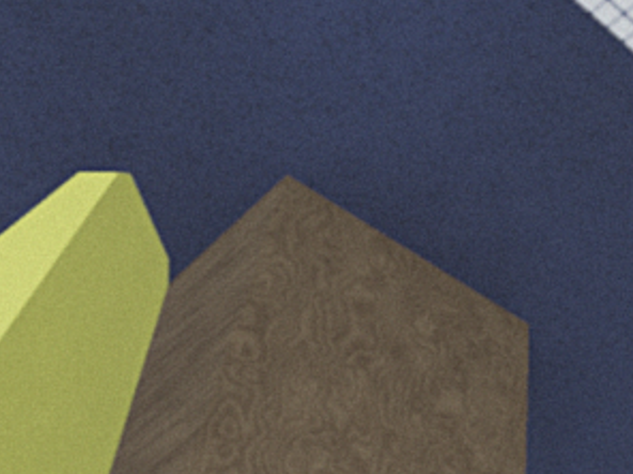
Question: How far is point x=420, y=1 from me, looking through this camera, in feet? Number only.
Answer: 4.3

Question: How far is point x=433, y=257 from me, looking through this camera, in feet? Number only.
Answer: 5.7

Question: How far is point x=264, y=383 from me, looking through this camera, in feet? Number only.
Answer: 4.5

